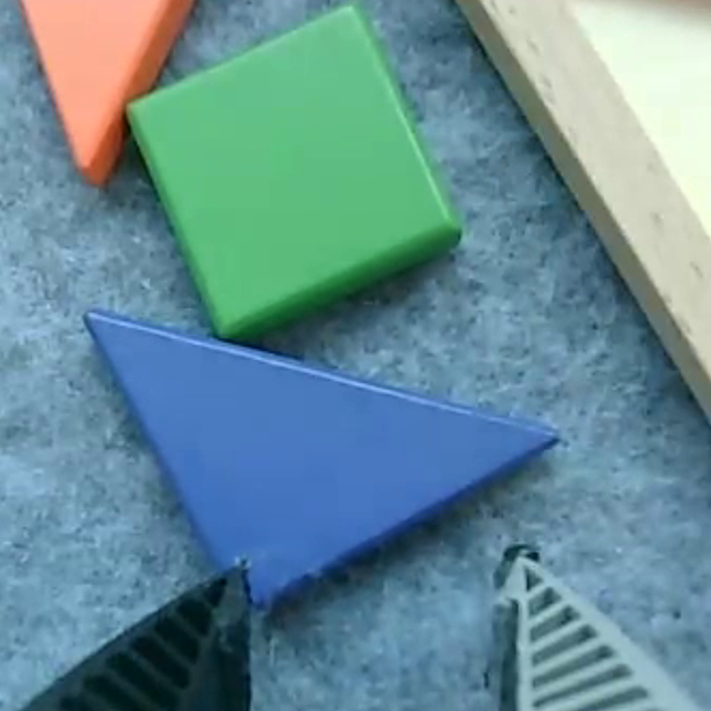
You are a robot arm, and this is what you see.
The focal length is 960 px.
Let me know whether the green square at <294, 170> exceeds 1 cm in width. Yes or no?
yes
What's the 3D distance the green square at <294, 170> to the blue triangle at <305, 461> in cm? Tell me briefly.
Just about 4 cm.
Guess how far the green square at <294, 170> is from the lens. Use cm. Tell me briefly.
Looks like 13 cm.
